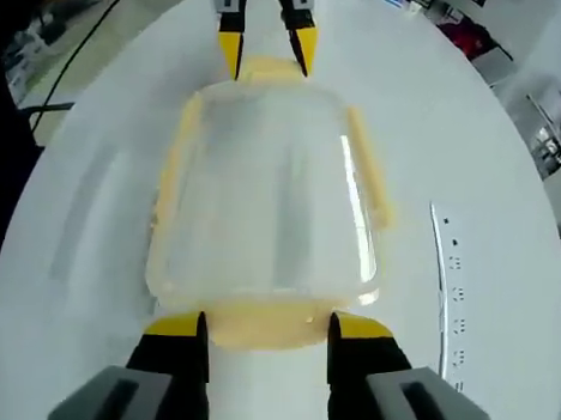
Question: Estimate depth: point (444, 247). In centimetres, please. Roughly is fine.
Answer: 28

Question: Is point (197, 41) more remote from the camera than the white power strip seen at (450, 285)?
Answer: Yes.

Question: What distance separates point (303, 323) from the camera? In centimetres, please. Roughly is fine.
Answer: 12

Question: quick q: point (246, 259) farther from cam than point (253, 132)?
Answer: No.

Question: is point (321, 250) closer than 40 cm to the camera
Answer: Yes.

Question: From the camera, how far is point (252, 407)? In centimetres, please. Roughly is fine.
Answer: 17

